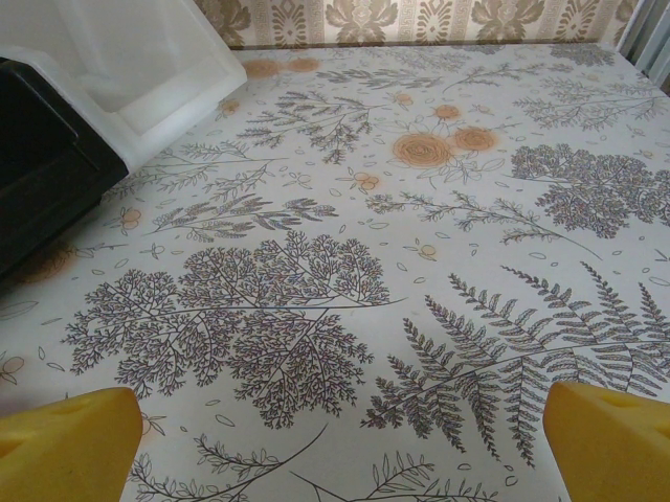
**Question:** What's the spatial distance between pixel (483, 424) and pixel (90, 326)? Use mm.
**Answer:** 183

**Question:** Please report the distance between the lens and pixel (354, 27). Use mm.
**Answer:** 399

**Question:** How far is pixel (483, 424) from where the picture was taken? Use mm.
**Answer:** 163

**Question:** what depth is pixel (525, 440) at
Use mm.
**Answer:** 159

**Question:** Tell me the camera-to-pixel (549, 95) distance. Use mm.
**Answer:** 334

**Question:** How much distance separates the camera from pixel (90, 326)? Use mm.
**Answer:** 195

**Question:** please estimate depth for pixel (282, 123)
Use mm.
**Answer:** 309

